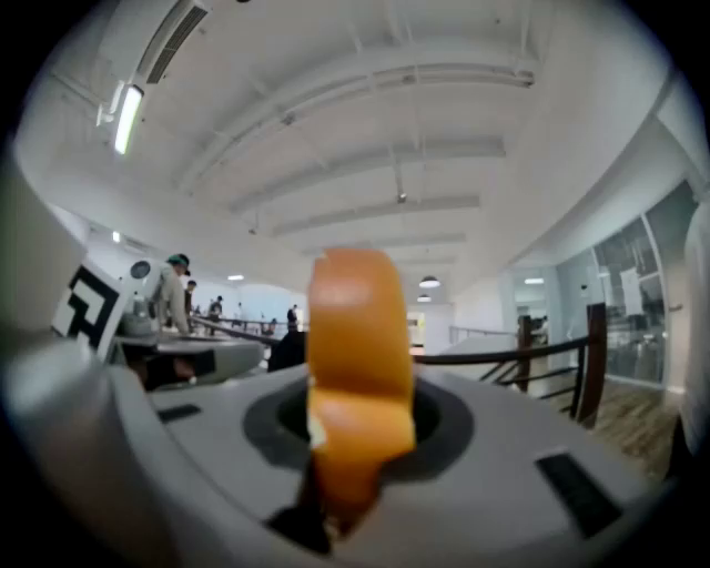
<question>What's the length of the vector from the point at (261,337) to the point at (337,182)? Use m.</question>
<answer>2.750 m.</answer>
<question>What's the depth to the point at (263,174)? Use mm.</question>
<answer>2456 mm.</answer>
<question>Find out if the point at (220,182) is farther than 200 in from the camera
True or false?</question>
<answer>False.</answer>
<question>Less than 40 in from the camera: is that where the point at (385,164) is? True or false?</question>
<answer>False.</answer>
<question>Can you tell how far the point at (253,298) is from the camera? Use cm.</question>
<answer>540.9 cm.</answer>
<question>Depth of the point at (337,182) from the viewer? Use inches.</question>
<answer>109.1 in.</answer>
